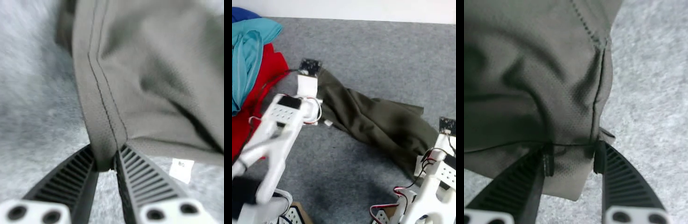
In this picture, how far from the camera is point <149, 61>?
1) 14.9 centimetres 2) 22.9 centimetres 3) 9.7 centimetres
Answer:
1) 14.9 centimetres
What is the depth value of point <168, 135>?
1) 6.2 centimetres 2) 15.6 centimetres 3) 9.8 centimetres
Answer:
2) 15.6 centimetres
How far away from the viewer does point <180, 38> sit?
1) 9.9 centimetres 2) 24.0 centimetres 3) 6.3 centimetres 4) 15.4 centimetres
Answer:
4) 15.4 centimetres
How far away from the viewer does point <48, 122> sit?
1) 10.7 centimetres 2) 4.3 centimetres 3) 6.8 centimetres 4) 16.8 centimetres
Answer:
4) 16.8 centimetres
